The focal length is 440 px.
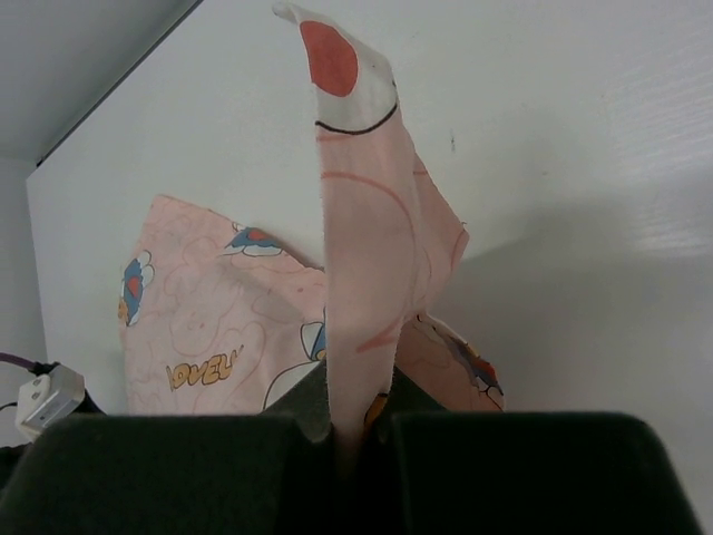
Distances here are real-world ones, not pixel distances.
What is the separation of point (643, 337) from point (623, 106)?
106mm

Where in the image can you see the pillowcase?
(362, 224)

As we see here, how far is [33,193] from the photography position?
30.47 inches

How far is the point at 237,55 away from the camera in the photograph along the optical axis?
0.379 meters

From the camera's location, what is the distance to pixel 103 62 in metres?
0.577

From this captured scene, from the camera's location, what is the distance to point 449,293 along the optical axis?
0.844 feet

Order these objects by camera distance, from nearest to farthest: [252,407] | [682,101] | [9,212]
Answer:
[682,101], [252,407], [9,212]

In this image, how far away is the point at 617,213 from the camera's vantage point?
0.203 metres

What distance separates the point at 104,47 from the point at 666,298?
64.9cm

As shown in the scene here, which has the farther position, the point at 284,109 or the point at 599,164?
the point at 284,109

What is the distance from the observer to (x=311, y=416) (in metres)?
0.077

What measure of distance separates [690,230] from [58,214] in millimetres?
813

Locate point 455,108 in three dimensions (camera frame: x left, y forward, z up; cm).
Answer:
(-5.4, 25.3, 9.4)

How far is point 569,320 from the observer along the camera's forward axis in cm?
21.8

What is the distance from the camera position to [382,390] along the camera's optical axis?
0.287 feet

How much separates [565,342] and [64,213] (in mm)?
739

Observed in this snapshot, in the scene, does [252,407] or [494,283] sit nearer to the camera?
[494,283]

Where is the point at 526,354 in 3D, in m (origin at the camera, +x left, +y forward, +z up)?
(-0.088, 0.233, -0.045)
